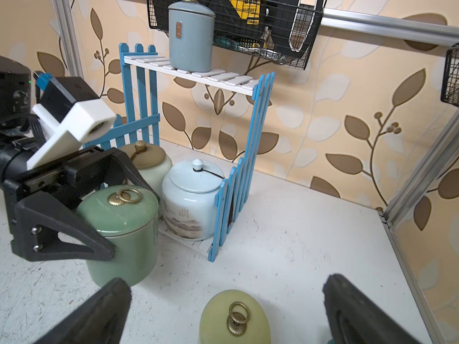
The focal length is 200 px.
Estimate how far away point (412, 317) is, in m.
0.352
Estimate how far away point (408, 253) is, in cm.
51.4
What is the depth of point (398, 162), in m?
0.547
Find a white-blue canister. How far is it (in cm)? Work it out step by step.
Pixel: (192, 18)
Endpoints: (168, 35), (213, 35)
Span in the image = 213 − 168 = 45 px
Physical span ≈ 7.5 cm
Distance from the camera = focal length × physical span / span in the image = 200 × 7.5 / 45 = 33.3 cm
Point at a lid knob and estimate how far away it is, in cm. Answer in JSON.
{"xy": [198, 163], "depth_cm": 34.9}
